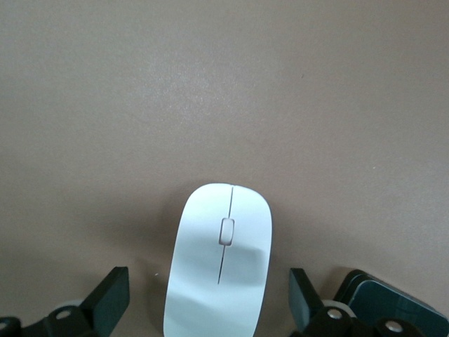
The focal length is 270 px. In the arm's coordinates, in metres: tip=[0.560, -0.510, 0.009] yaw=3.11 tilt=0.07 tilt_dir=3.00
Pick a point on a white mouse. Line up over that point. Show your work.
White mouse: pixel (219, 270)
Where the gripper would land: (209, 272)
Offset right in the image ≈ 0.006 m
Offset up in the image ≈ 0.001 m
Image right, in the arm's axes = (cos(yaw), sin(yaw)) = (cos(3.11), sin(3.11)) = (-1.000, 0.032)
Image up, in the arm's axes = (-sin(yaw), cos(yaw)) = (-0.032, -1.000)
Move = offset right · image right + offset up · image up = 0.006 · (-1.000, 0.032) + 0.001 · (-0.032, -1.000) = (-0.006, -0.001) m
Goal = tip + move = (0.560, -0.510) + (-0.006, -0.001) = (0.554, -0.511) m
Length of the move = √((-0.006)² + (-0.001)²) = 0.006 m
Already lined up (within 0.02 m)? 0.006 < 0.02, so yes
